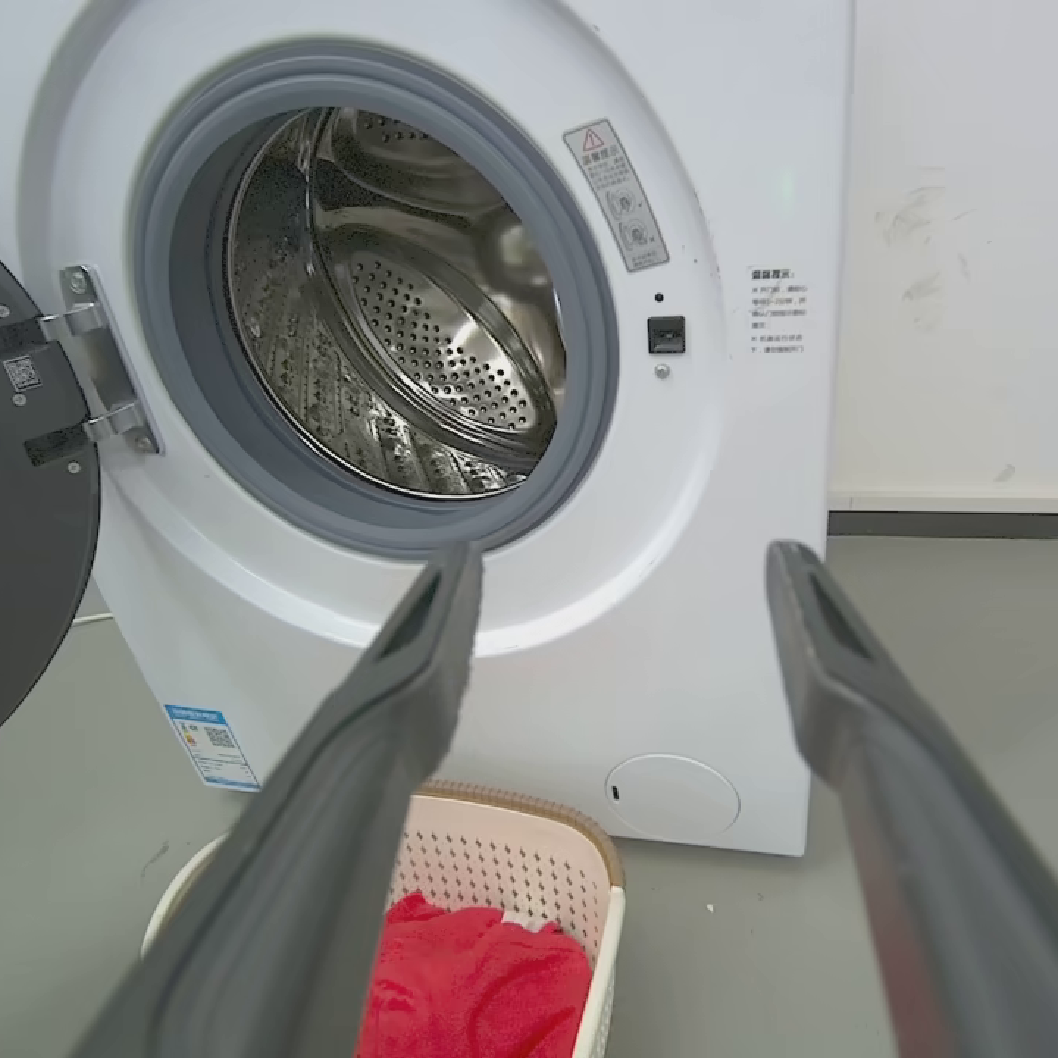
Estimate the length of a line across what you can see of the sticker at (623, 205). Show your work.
Real size ≈ 8.2 cm
Endpoints: (585, 126), (653, 265)
Apparent size = √((653 - 585)² + (265 - 126)²) = 155 px
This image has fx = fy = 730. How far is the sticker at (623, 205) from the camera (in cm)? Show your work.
Distance = focal length · real size / apparent size = 730 · 8.2 / 155 = 38.6 cm
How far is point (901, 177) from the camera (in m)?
0.886
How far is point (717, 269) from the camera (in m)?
0.402
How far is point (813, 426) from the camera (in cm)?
43.4
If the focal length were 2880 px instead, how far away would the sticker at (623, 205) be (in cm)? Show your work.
Distance = focal length · real size / apparent size = 2880 · 8.2 / 155 = 152.4 cm
